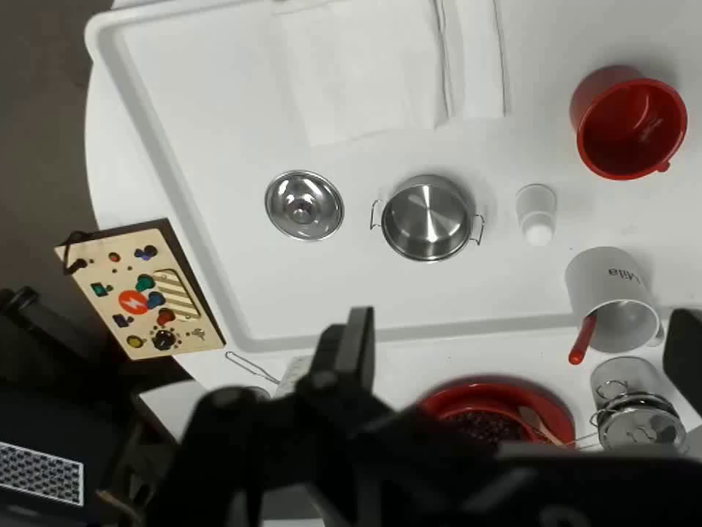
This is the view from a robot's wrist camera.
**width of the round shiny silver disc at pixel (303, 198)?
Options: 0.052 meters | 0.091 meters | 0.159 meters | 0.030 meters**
0.091 meters

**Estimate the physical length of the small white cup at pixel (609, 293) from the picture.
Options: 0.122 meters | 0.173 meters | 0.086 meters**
0.122 meters

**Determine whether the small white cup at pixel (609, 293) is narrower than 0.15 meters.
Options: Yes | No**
Yes

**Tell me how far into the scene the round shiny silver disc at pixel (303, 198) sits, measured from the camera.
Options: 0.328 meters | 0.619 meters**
0.619 meters

